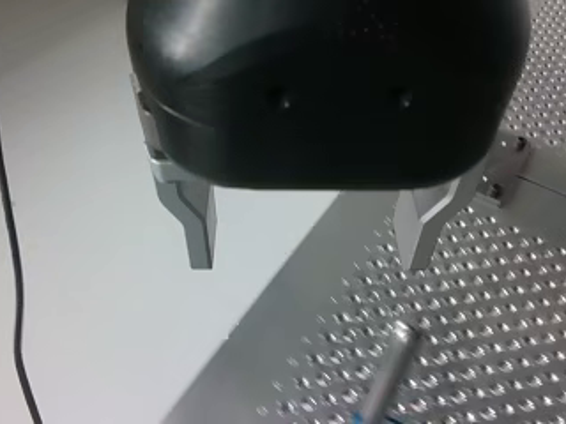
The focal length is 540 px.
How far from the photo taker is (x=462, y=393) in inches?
14.20

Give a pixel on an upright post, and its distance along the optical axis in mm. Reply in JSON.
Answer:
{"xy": [390, 366], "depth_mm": 225}

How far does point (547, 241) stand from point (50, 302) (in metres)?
0.400

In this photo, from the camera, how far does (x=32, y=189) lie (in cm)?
47.0

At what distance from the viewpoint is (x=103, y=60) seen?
0.622 m

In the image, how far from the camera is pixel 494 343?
387 millimetres

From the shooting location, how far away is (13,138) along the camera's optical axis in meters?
0.516

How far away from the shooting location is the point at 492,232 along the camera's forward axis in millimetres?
460

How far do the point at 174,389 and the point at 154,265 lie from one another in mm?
106

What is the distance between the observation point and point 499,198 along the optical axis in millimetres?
484

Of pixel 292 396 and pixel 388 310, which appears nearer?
pixel 292 396

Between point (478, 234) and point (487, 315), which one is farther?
point (478, 234)

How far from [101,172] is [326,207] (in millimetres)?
208

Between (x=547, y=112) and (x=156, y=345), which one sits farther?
(x=547, y=112)

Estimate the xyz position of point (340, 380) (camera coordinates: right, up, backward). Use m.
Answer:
(0.039, -0.113, -0.359)

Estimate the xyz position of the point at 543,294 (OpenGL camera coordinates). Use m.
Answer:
(0.201, -0.064, -0.420)

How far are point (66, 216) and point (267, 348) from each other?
211 mm

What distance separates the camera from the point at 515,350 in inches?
15.15
